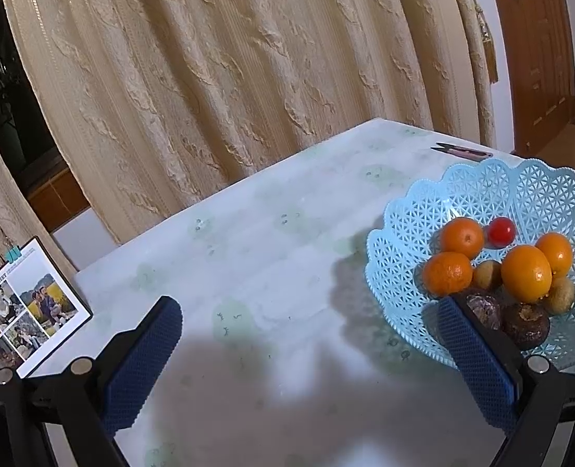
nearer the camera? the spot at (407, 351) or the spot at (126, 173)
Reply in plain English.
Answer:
The spot at (407, 351) is closest.
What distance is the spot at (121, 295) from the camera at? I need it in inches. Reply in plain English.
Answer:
Somewhere near 16 inches.
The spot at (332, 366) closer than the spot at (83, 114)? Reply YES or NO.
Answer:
YES
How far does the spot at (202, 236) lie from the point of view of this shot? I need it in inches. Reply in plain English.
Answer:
18 inches, roughly.
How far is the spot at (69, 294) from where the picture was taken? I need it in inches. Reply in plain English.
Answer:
The camera is 15 inches from the spot at (69, 294).
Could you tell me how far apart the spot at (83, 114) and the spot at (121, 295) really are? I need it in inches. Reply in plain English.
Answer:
roughly 17 inches
